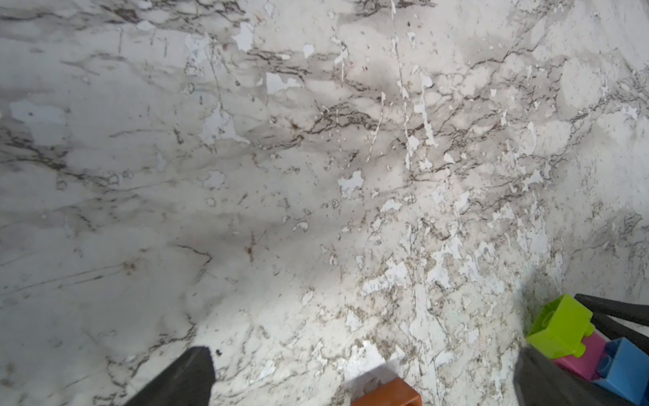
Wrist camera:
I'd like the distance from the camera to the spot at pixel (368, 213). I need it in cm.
17.3 cm

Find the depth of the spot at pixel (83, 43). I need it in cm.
12.7 cm

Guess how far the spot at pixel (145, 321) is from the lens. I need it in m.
0.136 m

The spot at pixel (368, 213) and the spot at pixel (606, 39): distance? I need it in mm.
311 mm

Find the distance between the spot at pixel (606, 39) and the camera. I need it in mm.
272 mm

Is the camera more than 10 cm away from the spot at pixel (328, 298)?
yes

